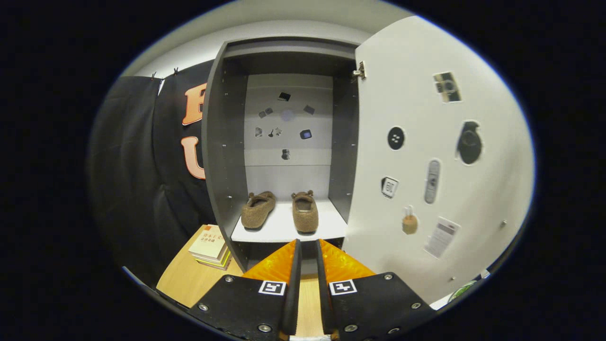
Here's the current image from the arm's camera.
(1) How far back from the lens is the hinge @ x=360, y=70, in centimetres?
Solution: 26.9 centimetres.
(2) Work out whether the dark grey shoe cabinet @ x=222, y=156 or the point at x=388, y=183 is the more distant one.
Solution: The dark grey shoe cabinet @ x=222, y=156.
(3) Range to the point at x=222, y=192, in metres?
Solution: 0.356 metres.
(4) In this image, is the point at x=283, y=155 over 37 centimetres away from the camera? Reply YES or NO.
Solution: YES.
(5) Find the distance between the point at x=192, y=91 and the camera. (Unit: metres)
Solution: 0.585 metres.
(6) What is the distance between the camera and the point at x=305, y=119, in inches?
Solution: 22.6 inches.
